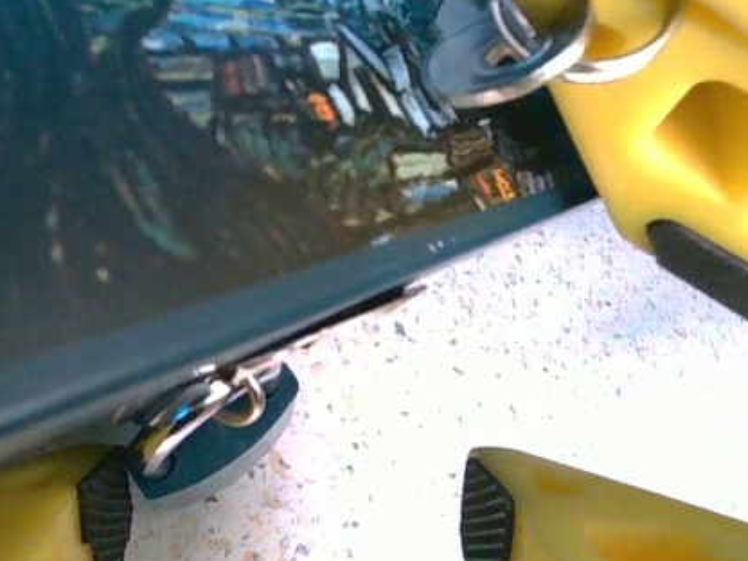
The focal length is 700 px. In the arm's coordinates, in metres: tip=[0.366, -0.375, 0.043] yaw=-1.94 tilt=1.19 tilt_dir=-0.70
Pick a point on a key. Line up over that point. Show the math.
Key: at (471, 56)
Where the gripper would land: (178, 517)
Gap right in the picture ≈ -0.020 m, ignoring height (the point only appears right of the landing spot because of the viewpoint)
Gap up in the picture ≈ 0.027 m
Picture right, in the arm's axes = (cos(yaw), sin(yaw)) = (cos(-1.94), sin(-1.94)) = (-0.361, -0.933)
Picture up, in the arm's axes = (-sin(yaw), cos(yaw)) = (0.933, -0.361)
Move = gap right * picture right + gap up * picture up = -0.020 * (-0.361, -0.933) + 0.027 * (0.933, -0.361) = (0.032, 0.009) m
New position = tip + move = (0.366, -0.375) + (0.032, 0.009) = (0.398, -0.366) m
Length of the move = sqrt(0.032^2 + 0.009^2) = 0.033 m
Lined up before moving (within 0.02 m)? 0.033 >= 0.02, so no
